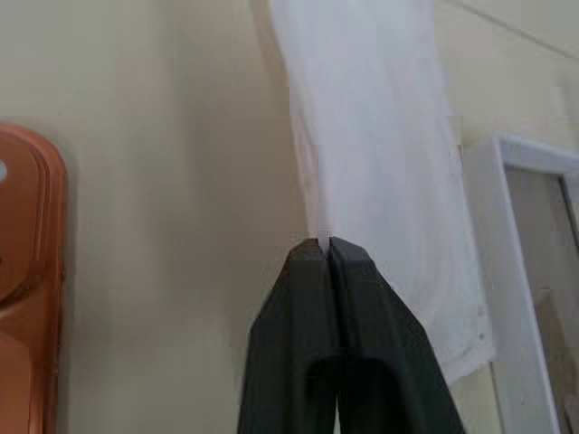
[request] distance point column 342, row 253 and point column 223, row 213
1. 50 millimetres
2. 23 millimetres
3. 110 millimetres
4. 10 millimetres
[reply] 1.
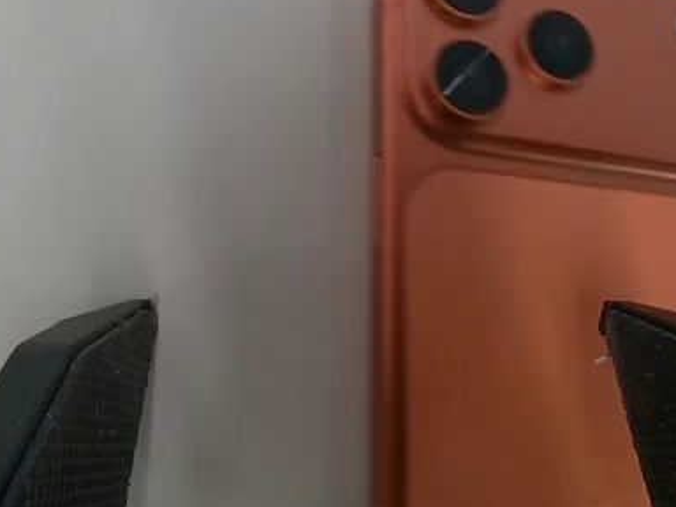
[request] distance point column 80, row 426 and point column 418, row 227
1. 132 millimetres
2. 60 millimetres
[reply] 2.
